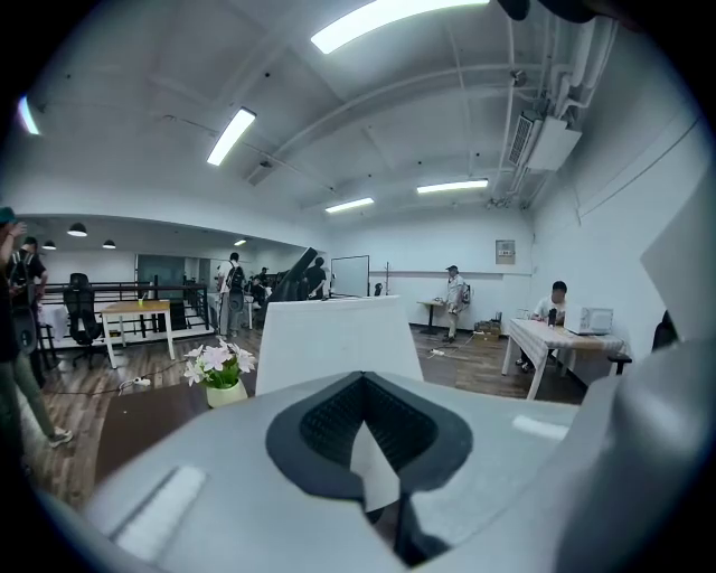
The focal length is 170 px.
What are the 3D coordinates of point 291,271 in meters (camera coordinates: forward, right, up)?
(0.574, -0.241, 0.059)

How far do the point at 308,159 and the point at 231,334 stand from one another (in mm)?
3543

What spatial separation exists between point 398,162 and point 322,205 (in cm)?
230.1

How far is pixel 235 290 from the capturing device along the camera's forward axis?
268.6 centimetres

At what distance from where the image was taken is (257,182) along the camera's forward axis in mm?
3072

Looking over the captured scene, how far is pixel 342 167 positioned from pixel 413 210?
1.976 metres

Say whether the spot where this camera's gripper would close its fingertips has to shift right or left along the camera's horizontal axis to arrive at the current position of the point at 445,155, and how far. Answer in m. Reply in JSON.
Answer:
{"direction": "right", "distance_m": 1.463}

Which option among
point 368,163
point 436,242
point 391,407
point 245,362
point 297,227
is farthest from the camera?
point 297,227

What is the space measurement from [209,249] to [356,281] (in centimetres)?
359.1

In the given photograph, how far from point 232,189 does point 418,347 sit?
487.4 centimetres

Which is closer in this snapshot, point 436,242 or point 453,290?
point 453,290

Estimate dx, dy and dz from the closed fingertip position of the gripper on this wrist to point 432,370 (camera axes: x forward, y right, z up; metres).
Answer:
(0.558, 0.314, -0.314)

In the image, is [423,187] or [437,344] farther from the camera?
[437,344]

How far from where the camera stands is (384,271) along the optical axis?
4272mm

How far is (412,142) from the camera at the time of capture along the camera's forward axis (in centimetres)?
213.2

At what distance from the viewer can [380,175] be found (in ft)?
10.205

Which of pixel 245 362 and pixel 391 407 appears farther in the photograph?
pixel 245 362

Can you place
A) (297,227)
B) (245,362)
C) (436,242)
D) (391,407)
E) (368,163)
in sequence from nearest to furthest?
(391,407), (245,362), (368,163), (436,242), (297,227)

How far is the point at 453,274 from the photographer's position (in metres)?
3.196

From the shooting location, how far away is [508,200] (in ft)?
8.685

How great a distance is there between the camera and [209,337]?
2.323 m

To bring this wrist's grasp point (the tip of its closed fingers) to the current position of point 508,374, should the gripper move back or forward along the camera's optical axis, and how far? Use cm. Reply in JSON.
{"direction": "forward", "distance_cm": 150.6}

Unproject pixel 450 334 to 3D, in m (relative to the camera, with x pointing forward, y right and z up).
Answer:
(3.088, 1.820, -0.928)

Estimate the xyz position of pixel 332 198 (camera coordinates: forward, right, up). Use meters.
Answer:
(4.009, -0.682, 2.293)

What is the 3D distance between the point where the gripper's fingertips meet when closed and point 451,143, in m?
3.310

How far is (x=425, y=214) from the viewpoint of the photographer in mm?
3727

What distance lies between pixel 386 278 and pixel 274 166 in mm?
3501
